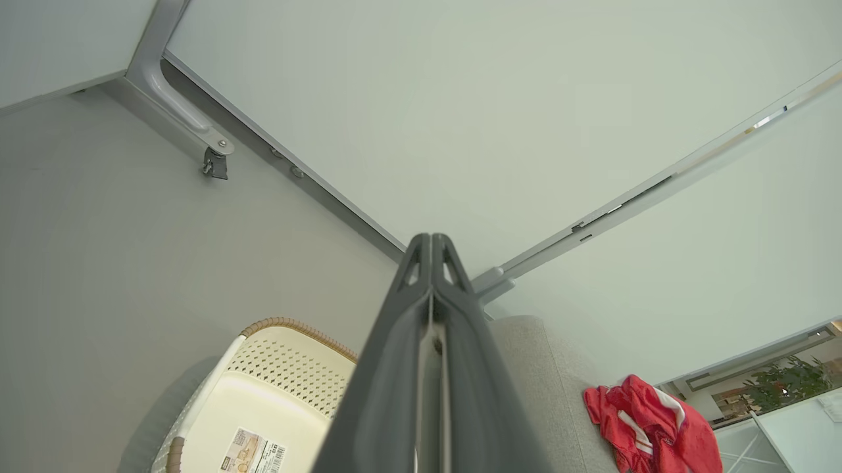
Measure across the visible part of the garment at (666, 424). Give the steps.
Real size ≈ 17.6 cm
Edges: (596, 424), (708, 424)
Size in pixels = 708 - 596 = 112 px
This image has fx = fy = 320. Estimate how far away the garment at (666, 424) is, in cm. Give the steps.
Depth = focal length * real size / size in pixels = 320 * 17.6 / 112 = 50.3 cm
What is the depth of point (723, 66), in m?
0.617
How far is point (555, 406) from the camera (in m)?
0.556
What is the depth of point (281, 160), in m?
0.847
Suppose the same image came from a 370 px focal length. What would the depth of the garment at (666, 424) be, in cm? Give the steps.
Depth = focal length * real size / size in pixels = 370 * 17.6 / 112 = 58.1 cm
